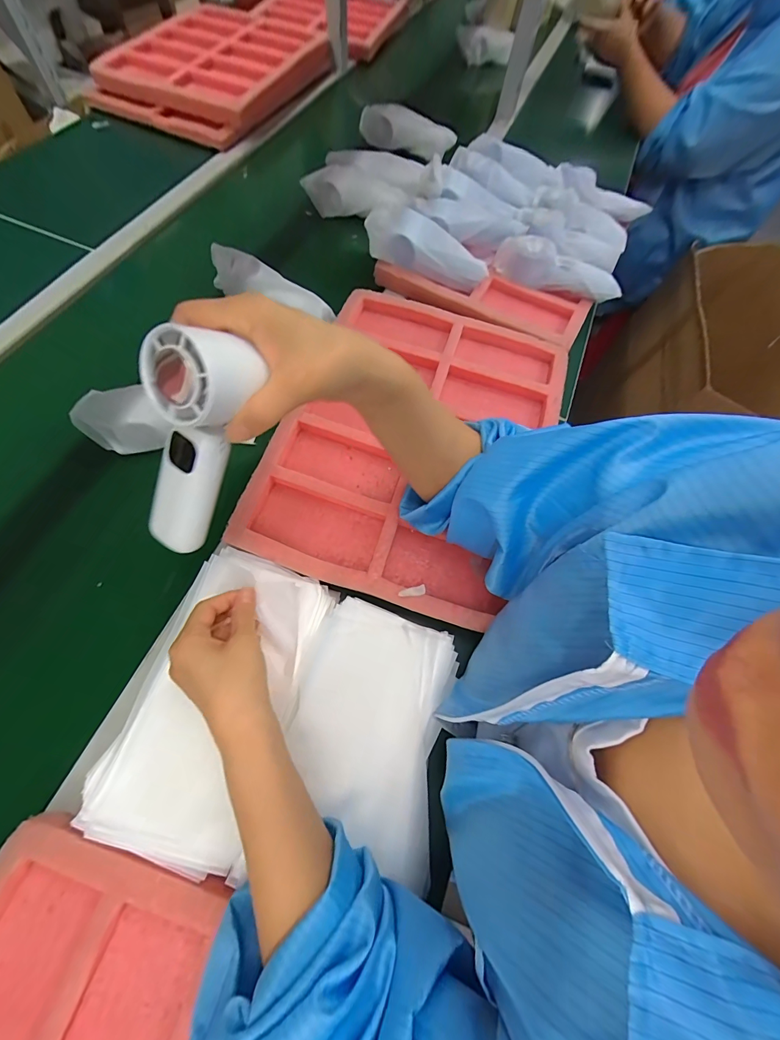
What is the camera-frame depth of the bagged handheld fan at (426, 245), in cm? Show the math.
Edge pixels: (364, 221), (487, 271)
Real span parallel to the image plane ≈ 20.5 cm
Apparent span = √((487 - 364)² + (271 - 221)²) = 133 px
Focal length ≈ 370 px
Depth = focal length × real span / apparent span = 370 × 20.5 / 133 = 57.0 cm
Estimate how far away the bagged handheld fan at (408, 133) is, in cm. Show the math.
Edge pixels: (359, 120), (456, 144)
Real span parallel to the image plane ≈ 21.2 cm
Apparent span = √((456 - 359)² + (144 - 120)²) = 100 px
Depth = focal length × real span / apparent span = 370 × 21.2 / 100 = 78.4 cm
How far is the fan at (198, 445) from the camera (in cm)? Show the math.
Edge pixels: (234, 335), (155, 539)
Real span parallel to the image plane ≈ 14.5 cm
Apparent span = √((234 - 155)² + (539 - 335)²) = 219 px
Depth = focal length × real span / apparent span = 370 × 14.5 / 219 = 24.5 cm
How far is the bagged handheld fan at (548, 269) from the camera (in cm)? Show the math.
Edge pixels: (498, 248), (620, 294)
Real span parallel to the image plane ≈ 20.7 cm
Apparent span = √((620 - 498)² + (294 - 248)²) = 130 px
Depth = focal length × real span / apparent span = 370 × 20.7 / 130 = 58.9 cm
